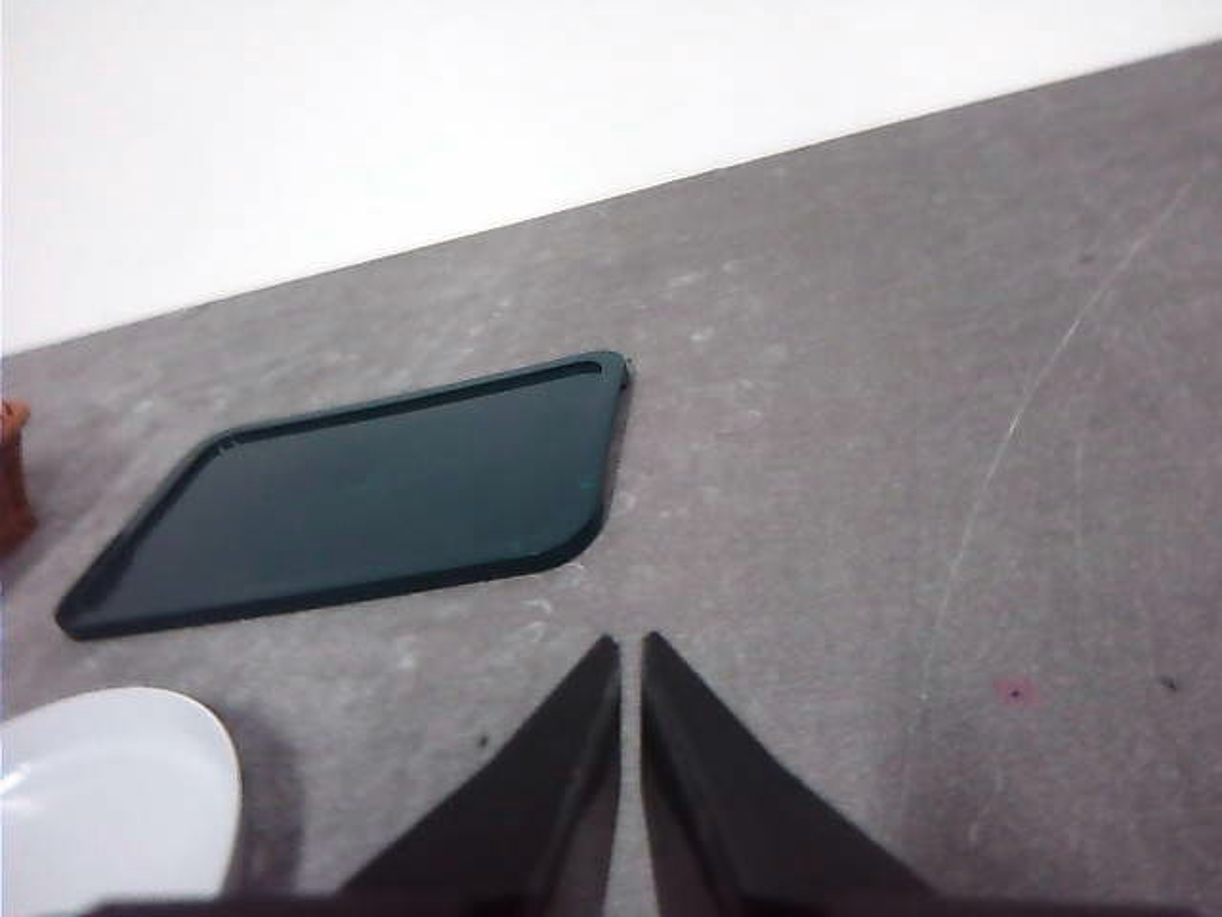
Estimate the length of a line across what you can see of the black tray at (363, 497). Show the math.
Actual size ≈ 27.1 cm
Edges: (90, 564), (617, 451)
Size in the image = √((617 - 90)² + (564 - 451)²) = 539 px
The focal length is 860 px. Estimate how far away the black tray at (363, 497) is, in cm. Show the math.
Distance = focal length · actual size / size in the image = 860 · 27.1 / 539 = 43.2 cm
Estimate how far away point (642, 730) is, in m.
0.111
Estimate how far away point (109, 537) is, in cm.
46.6
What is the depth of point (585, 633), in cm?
30.3
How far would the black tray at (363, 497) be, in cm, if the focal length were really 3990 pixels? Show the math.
Distance = focal length · actual size / size in the image = 3990 · 27.1 / 539 = 200.6 cm
